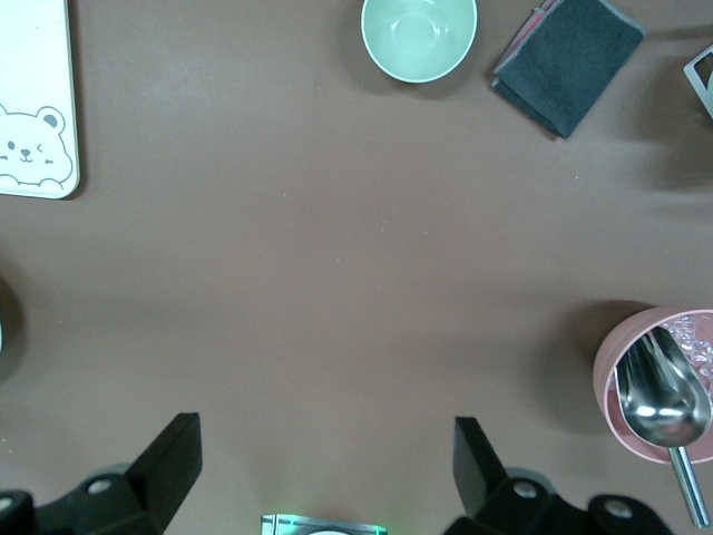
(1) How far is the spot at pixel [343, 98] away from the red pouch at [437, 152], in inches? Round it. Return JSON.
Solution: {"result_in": null}
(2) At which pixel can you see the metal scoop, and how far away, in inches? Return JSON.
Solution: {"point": [663, 404], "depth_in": 20}
